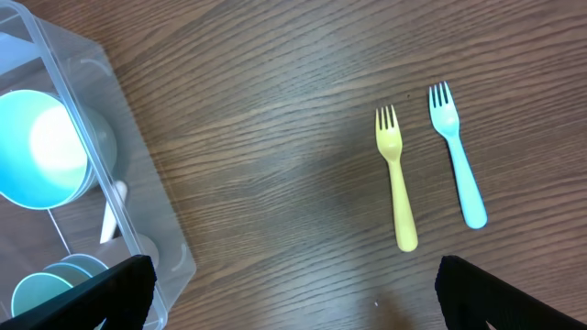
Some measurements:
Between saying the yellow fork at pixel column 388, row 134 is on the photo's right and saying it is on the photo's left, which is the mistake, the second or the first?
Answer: the second
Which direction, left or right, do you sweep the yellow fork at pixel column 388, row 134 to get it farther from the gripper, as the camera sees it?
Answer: right
